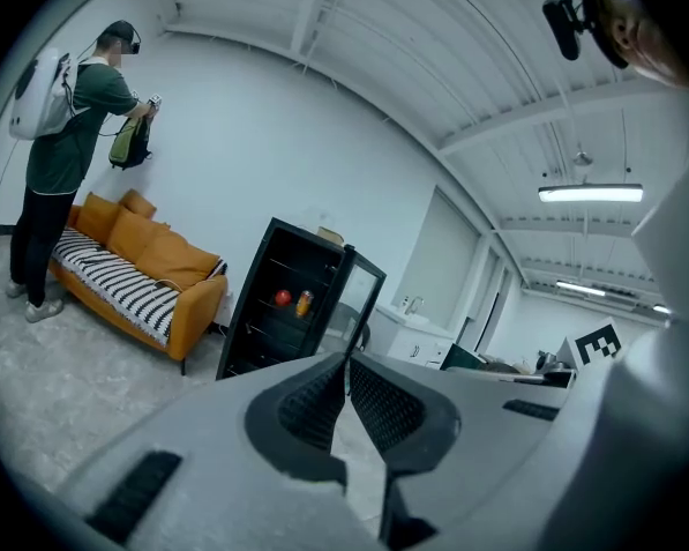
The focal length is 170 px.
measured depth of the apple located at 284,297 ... 82 centimetres
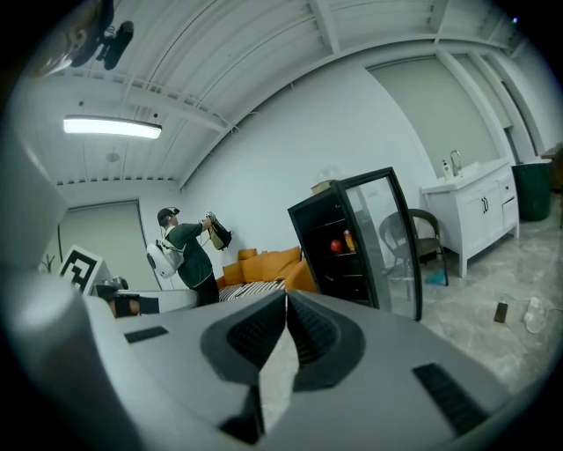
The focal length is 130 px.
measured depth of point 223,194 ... 204 centimetres
